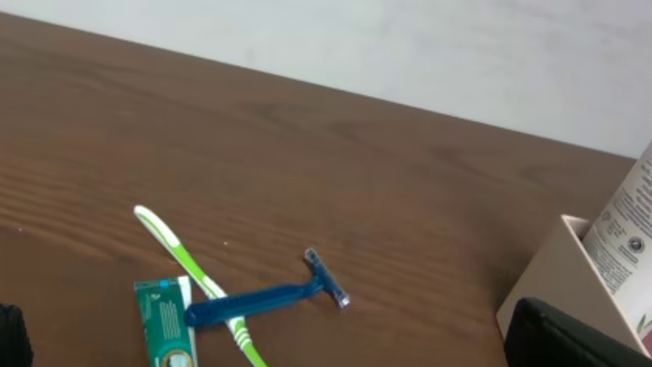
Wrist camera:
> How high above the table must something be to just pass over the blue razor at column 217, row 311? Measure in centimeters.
1.8 cm
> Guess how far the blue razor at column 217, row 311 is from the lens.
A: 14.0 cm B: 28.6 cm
B
